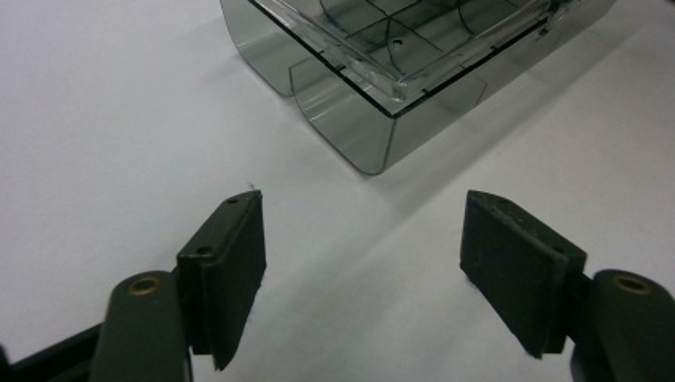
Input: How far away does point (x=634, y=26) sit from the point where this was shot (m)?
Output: That's 0.215 meters.
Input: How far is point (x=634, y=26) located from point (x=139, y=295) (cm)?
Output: Roughly 29.7 centimeters.
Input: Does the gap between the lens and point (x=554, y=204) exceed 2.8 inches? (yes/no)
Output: yes
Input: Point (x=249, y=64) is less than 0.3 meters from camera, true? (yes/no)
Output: yes
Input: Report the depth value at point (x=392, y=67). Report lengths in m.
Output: Point (x=392, y=67) sits about 0.182 meters away.
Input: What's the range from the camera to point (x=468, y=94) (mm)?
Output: Roughly 141 millimeters from the viewpoint.
